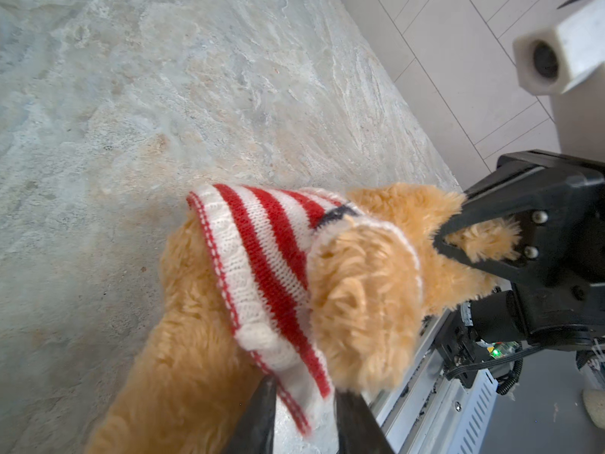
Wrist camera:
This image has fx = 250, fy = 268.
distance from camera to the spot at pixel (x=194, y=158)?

Approx. 26.8cm

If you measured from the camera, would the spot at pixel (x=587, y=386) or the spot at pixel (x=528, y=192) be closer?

The spot at pixel (x=528, y=192)

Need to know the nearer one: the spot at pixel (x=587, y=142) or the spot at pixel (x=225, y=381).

The spot at pixel (x=225, y=381)

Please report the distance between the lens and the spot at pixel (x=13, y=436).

Approx. 13.8cm

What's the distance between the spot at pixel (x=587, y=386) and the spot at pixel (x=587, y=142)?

Approx. 65.3cm

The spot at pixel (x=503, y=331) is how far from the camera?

Approx. 33.1cm

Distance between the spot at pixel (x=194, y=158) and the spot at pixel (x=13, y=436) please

Approx. 22.5cm

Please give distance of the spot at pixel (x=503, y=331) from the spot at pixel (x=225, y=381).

Approx. 39.0cm

